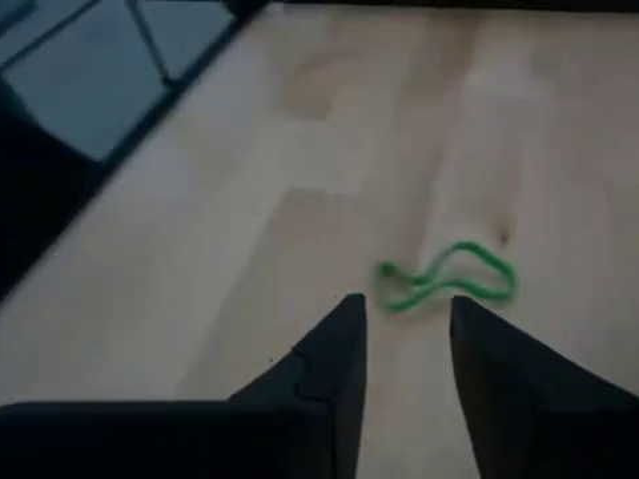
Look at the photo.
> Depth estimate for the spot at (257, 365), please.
7.6 inches
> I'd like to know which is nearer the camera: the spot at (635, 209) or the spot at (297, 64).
the spot at (635, 209)
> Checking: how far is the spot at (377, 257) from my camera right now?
8.5 inches
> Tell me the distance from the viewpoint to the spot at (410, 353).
7.2 inches
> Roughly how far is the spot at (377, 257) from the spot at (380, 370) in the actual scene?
2.3 inches
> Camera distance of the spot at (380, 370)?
7.1 inches
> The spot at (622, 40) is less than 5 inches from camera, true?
no
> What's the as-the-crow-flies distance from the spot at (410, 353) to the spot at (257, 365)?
2.7 inches
